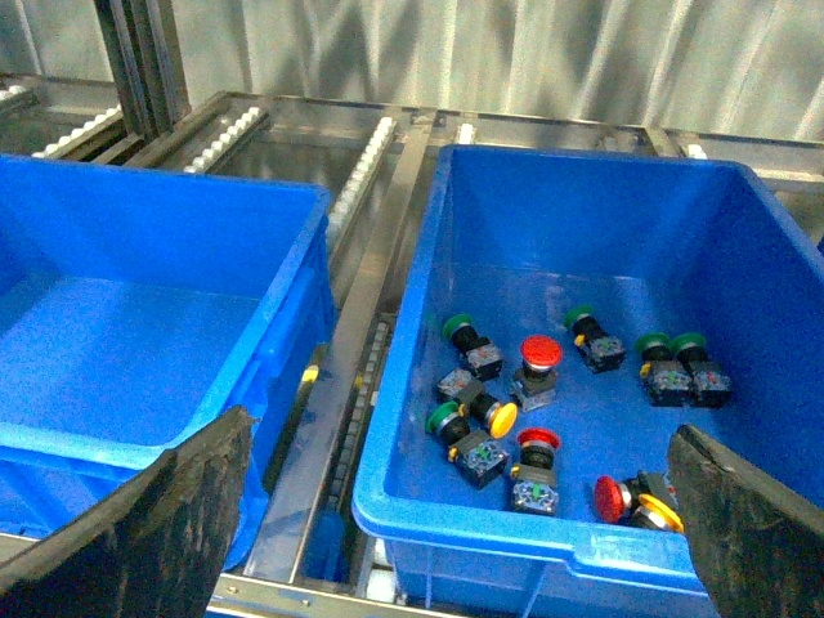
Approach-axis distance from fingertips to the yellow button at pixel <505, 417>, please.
11.5 in

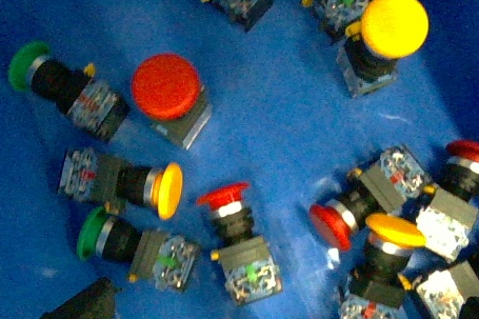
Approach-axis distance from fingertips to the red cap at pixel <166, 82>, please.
6.5 in

